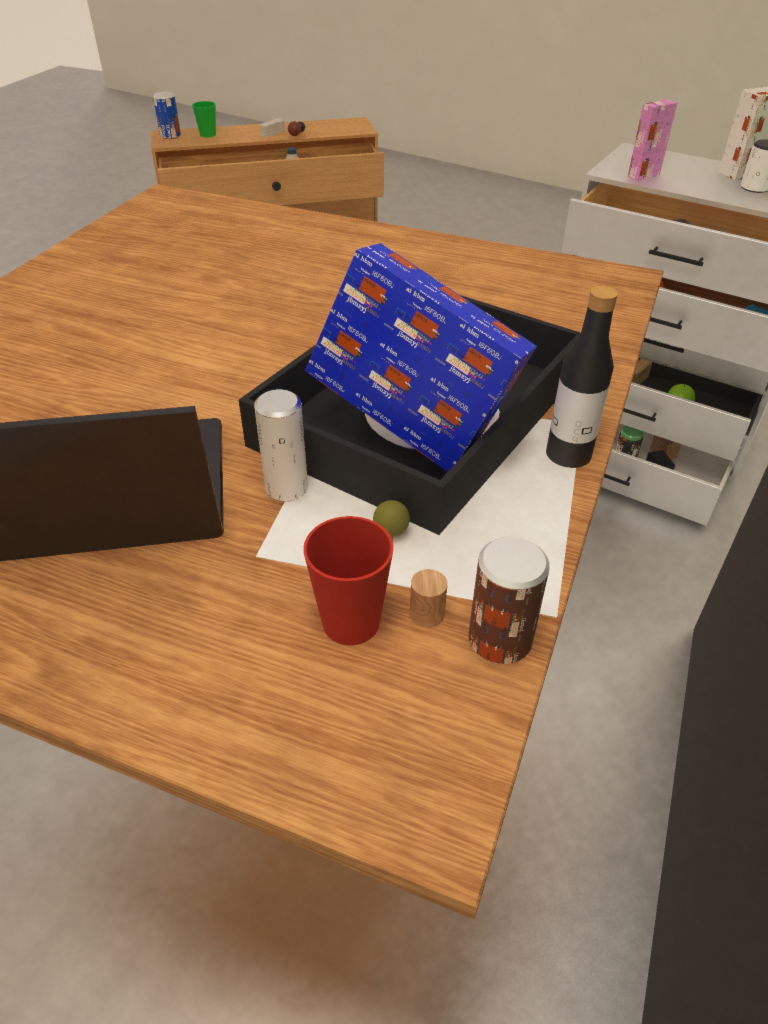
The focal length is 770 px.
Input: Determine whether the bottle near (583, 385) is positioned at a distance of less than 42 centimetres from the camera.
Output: no
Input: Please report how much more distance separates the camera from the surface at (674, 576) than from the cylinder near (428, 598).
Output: about 132.6 centimetres
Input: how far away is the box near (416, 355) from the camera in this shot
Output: about 89.7 centimetres
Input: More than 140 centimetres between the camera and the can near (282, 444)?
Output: no
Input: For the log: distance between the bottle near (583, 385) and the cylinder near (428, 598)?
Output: about 33.4 centimetres
